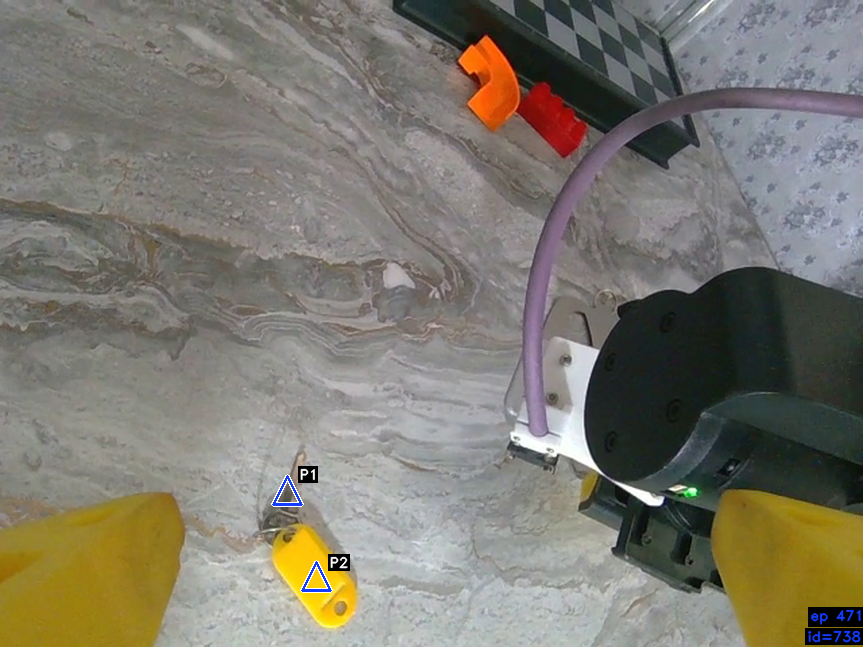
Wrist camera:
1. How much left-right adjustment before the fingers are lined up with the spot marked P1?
It's 7.1 cm to the left.
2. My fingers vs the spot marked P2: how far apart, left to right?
It's 5.5 cm to the left.
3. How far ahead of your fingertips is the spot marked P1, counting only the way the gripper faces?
That'd be 11.4 cm.
